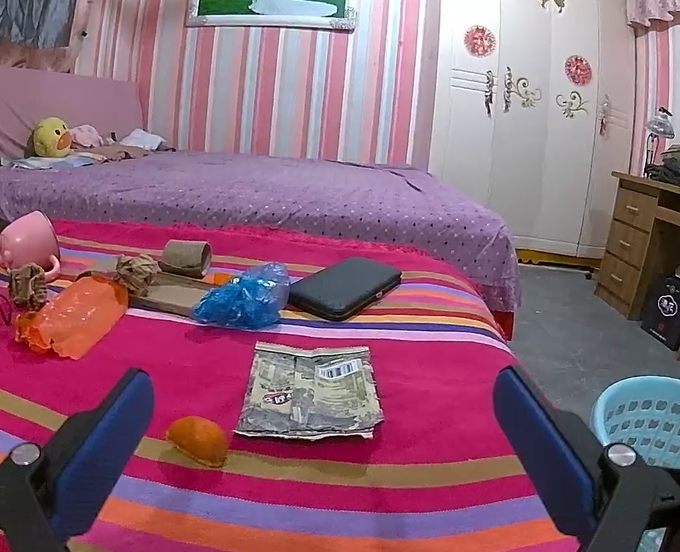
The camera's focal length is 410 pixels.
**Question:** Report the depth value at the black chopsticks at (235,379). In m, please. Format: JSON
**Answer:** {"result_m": null}

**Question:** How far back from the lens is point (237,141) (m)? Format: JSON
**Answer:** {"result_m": 3.0}

